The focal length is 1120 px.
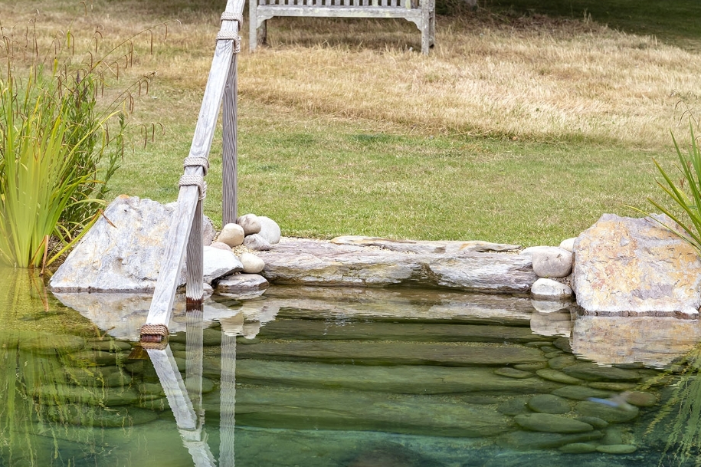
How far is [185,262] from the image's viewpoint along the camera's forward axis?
5119 mm

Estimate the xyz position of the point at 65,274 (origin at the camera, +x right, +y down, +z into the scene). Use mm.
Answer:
(-1355, 193, 5327)

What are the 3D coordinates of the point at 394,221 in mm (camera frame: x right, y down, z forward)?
(254, -66, 6538)

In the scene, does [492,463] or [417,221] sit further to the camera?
[417,221]

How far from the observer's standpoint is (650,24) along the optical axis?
16.2 metres

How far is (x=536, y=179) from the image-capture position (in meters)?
7.82

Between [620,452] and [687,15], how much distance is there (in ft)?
49.2

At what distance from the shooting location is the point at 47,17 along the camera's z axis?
13419 millimetres

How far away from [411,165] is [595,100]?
11.1ft

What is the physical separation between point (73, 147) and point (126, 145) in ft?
8.73

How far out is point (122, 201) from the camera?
5577 mm

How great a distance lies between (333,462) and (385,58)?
910 centimetres

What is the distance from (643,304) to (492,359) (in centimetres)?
113

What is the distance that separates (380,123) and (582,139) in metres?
1.70

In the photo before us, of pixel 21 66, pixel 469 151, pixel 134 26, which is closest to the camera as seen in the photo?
pixel 469 151

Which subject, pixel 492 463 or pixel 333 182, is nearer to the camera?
pixel 492 463

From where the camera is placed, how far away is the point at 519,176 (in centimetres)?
790

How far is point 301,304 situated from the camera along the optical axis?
522cm

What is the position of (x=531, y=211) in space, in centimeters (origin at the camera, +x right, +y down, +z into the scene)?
(110, -13, 687)

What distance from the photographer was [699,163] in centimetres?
519

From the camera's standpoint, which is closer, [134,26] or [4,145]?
[4,145]

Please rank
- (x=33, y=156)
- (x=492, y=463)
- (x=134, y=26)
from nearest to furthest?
(x=492, y=463) < (x=33, y=156) < (x=134, y=26)

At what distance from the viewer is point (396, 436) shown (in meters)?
3.58
